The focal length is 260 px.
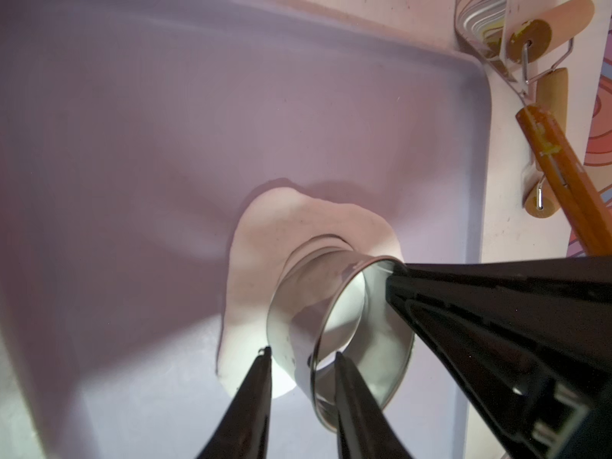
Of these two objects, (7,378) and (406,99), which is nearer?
(7,378)

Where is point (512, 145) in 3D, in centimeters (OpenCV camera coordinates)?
(20.0, -7.6, 25.2)

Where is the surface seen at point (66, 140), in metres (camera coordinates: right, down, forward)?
(-0.074, -0.025, 0.077)

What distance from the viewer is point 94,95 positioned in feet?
0.258

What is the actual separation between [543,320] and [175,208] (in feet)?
0.440

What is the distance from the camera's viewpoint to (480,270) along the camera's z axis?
11.7cm

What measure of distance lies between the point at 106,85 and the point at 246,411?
3.96 inches

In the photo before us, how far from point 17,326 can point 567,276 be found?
0.621 feet

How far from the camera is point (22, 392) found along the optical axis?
3.19 inches

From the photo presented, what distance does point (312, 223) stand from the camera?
132 millimetres

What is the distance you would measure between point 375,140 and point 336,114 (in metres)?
0.031

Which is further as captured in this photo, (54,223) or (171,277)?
(171,277)

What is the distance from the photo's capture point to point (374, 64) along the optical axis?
139 mm

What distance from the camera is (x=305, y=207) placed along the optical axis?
0.420ft

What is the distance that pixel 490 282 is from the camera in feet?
0.370

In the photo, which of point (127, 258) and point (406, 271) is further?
point (406, 271)

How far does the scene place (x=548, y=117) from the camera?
0.161 m

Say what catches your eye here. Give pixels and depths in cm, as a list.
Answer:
- cup (291, 310): 11.5 cm
- dough (291, 227): 12.6 cm
- wooden roller (529, 35): 20.7 cm
